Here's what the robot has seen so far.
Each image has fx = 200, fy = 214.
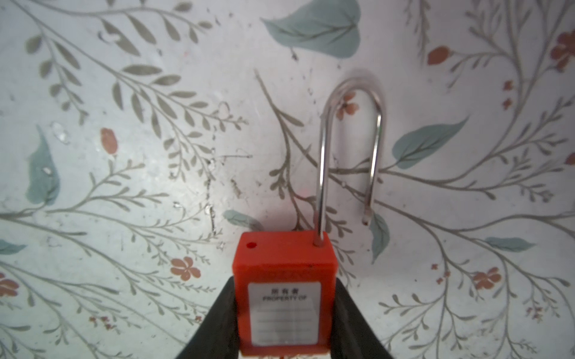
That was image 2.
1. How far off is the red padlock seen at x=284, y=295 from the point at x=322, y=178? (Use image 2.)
roughly 1.8 in
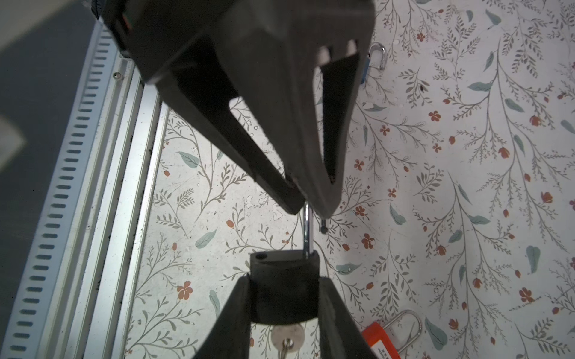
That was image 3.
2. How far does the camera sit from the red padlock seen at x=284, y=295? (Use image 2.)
roughly 2.9 in
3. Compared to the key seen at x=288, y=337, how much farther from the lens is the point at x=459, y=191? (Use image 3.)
roughly 6.8 in
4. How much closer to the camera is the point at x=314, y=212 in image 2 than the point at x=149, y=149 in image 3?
7.1 in
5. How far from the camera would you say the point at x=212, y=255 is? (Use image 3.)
roughly 9.7 in
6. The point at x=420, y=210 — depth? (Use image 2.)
roughly 3.8 in
